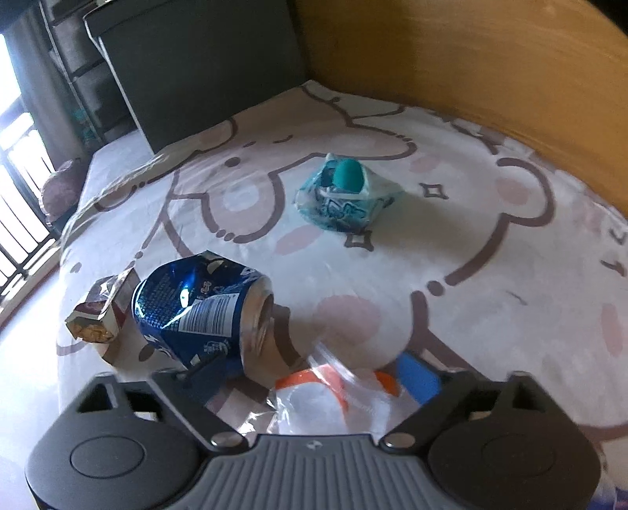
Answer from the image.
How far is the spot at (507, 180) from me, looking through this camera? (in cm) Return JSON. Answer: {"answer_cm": 25.5}
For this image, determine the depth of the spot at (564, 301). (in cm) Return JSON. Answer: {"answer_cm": 17.0}
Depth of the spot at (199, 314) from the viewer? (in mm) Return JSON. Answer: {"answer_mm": 165}
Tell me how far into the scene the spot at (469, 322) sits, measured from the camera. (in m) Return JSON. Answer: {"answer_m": 0.184}
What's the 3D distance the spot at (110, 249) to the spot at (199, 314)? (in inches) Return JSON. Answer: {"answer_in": 10.9}
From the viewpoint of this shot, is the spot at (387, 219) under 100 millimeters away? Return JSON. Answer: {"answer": false}
